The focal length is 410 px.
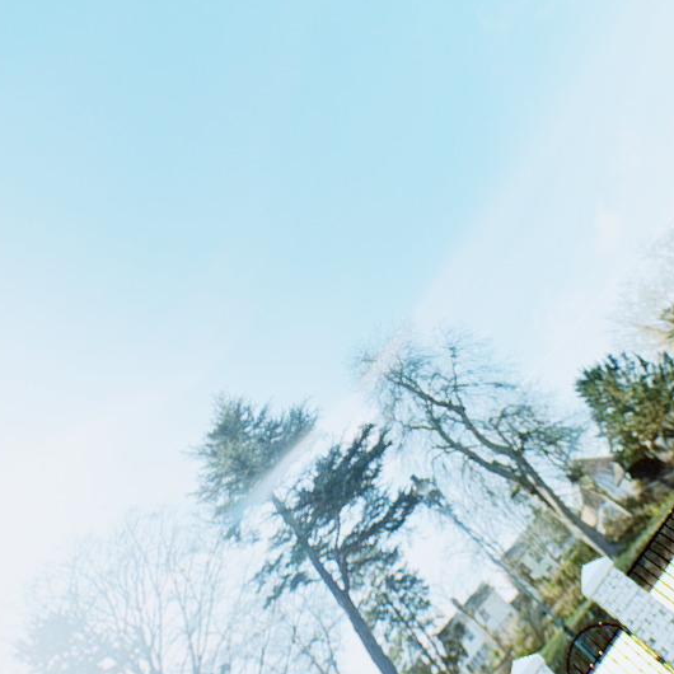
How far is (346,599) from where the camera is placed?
60.1 metres

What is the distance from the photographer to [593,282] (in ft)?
189

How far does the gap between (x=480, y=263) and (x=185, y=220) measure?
48095 millimetres

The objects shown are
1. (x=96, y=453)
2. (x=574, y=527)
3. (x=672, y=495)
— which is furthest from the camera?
(x=96, y=453)

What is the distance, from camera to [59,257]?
60.8 m

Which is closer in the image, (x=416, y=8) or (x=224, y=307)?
(x=416, y=8)

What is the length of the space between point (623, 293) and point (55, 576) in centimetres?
8608

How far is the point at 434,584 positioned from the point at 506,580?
9.70 m

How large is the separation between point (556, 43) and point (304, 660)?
8798 centimetres

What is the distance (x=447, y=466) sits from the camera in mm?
63824

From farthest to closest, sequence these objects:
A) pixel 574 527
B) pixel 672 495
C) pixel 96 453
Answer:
pixel 96 453, pixel 574 527, pixel 672 495

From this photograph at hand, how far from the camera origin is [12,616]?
5258cm

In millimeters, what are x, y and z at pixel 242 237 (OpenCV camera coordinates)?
(-16066, -17030, 67844)

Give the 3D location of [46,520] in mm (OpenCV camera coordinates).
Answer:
(-40616, 25499, 57395)

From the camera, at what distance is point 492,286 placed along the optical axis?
63698 mm

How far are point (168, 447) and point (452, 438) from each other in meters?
44.9

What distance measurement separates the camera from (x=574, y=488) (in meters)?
57.1

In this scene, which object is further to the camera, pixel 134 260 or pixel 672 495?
pixel 134 260

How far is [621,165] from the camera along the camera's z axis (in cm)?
5335

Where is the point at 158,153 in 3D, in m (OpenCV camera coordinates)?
(-27.98, -28.86, 61.94)

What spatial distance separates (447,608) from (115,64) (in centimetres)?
8900

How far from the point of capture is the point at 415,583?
59673mm

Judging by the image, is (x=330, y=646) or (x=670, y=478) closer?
(x=670, y=478)
